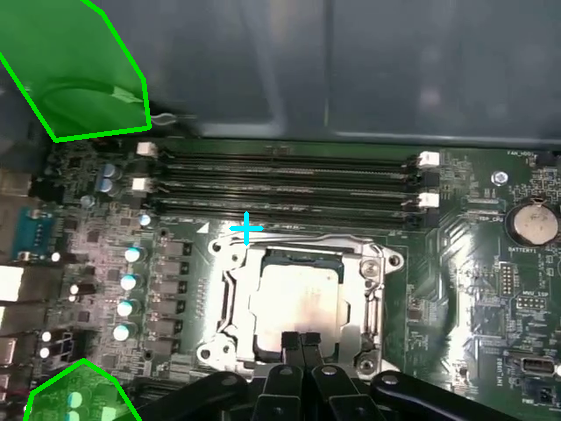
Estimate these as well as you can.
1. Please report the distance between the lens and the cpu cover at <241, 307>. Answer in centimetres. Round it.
approx. 18 cm
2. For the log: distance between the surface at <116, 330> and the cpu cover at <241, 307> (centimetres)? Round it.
approx. 7 cm
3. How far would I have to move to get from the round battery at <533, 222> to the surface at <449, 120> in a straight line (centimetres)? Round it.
approx. 7 cm
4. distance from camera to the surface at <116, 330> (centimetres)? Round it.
approx. 18 cm
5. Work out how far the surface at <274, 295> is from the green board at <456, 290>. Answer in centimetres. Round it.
approx. 9 cm
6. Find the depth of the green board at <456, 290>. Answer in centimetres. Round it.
approx. 17 cm
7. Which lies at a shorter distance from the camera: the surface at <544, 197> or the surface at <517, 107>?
the surface at <517, 107>
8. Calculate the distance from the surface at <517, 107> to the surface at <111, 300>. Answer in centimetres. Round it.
approx. 22 cm
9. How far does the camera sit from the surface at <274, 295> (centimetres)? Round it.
approx. 18 cm
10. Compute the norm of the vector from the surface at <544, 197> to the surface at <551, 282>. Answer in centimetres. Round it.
approx. 4 cm
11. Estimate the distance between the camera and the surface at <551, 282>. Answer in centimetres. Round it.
approx. 17 cm
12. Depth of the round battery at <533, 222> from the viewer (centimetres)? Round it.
approx. 17 cm
